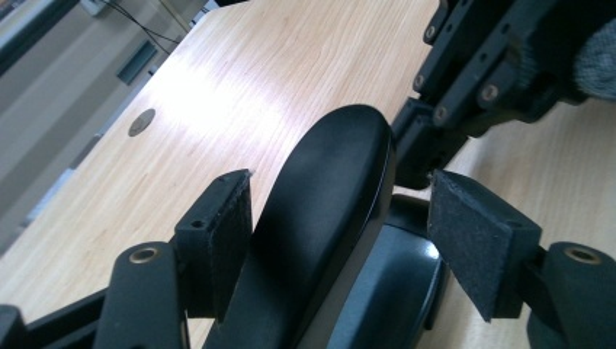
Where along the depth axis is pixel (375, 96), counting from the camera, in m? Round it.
0.25m.
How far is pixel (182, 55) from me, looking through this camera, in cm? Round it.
Around 50cm.
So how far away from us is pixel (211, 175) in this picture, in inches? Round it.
12in.
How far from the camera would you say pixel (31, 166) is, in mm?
Roughly 1156mm.
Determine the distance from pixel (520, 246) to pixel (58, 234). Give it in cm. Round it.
Best guess: 47cm.
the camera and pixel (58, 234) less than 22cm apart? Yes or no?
no
